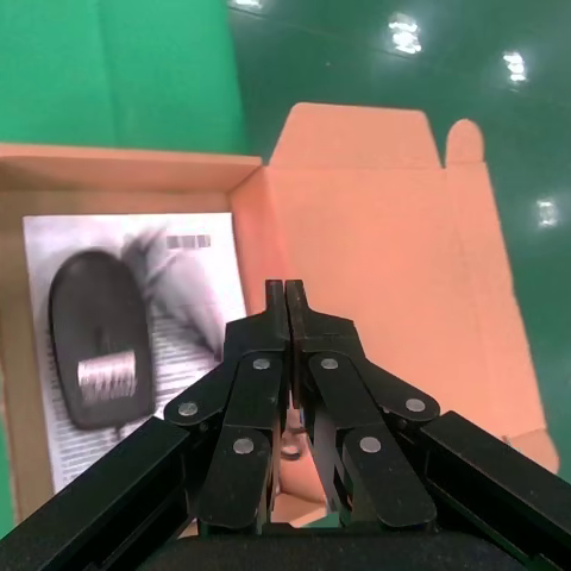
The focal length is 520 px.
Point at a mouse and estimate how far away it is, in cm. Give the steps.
Pixel: (99, 333)
Edges: (90, 249), (110, 425)
Size in the image = √((110 − 90)² + (425 − 249)²) = 177 px
Physical size ≈ 11.1 cm
Depth = focal length × physical size ÷ size in the image = 520 × 11.1 ÷ 177 = 32.6 cm
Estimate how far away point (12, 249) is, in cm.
32.4
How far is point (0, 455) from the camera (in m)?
0.303
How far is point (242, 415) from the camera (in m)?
0.098
